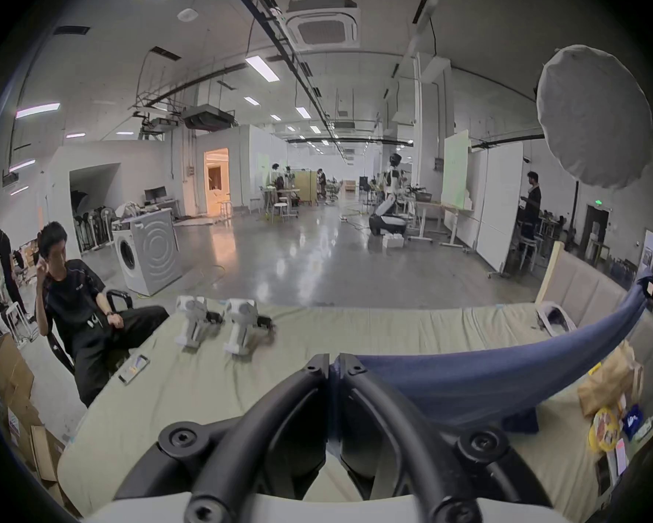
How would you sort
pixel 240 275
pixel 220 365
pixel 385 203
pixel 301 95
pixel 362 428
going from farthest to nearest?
pixel 301 95
pixel 385 203
pixel 240 275
pixel 220 365
pixel 362 428

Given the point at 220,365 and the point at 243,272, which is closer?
the point at 220,365

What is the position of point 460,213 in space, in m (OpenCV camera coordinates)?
(2.603, -0.964, 3.484)

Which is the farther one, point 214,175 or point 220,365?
point 214,175

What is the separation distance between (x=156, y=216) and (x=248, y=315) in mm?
1925

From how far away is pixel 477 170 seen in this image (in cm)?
272.9

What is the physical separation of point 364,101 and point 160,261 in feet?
23.799

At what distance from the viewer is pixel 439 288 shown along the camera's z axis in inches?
78.60

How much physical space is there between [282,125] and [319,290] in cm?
668.3

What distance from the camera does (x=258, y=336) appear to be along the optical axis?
28.10 inches

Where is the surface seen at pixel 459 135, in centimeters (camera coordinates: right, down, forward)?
(234.2, -227.9, 281.1)

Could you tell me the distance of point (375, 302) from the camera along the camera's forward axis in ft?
5.915

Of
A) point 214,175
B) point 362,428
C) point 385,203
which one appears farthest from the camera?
point 214,175

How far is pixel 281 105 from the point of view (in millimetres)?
5627

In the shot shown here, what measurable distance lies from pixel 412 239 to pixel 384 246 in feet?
2.529

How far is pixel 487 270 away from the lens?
2366mm

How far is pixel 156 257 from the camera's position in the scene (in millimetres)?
1730

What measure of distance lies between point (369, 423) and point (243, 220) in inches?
228.19

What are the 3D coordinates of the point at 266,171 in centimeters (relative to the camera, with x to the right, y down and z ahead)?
(-202.8, -303.6, 649.9)

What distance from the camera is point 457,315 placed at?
797 millimetres

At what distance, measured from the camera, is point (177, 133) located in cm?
476.7

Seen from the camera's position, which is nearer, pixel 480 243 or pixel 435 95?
pixel 480 243

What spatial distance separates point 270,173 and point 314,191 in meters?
1.766
